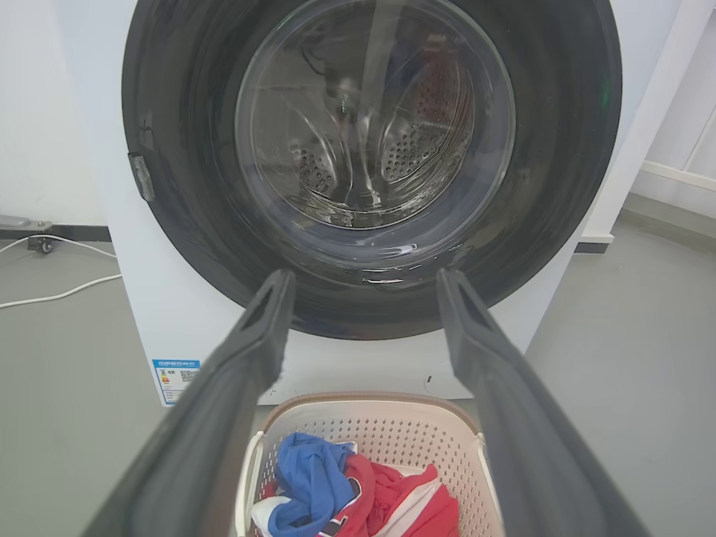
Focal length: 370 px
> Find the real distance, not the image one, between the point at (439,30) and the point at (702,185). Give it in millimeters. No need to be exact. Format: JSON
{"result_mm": 1878}
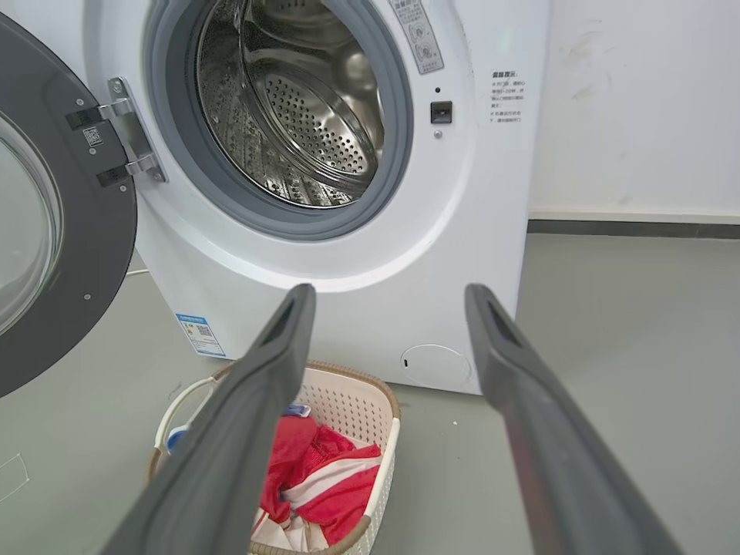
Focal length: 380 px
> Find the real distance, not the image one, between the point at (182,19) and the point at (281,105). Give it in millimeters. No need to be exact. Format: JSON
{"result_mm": 399}
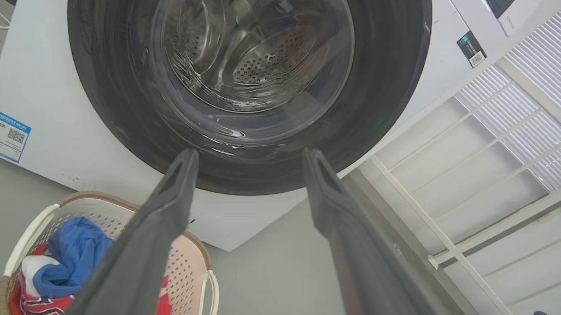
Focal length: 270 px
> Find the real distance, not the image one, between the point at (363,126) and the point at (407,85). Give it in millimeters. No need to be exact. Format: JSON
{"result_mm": 89}
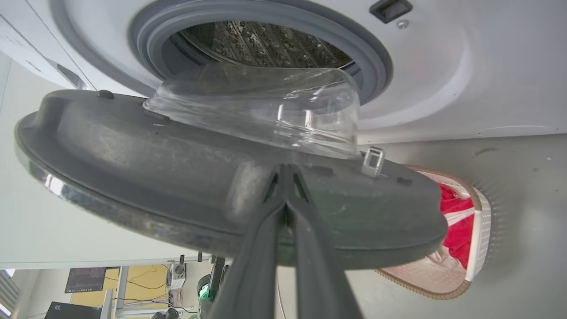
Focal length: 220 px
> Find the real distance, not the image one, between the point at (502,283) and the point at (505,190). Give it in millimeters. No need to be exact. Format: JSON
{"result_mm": 189}
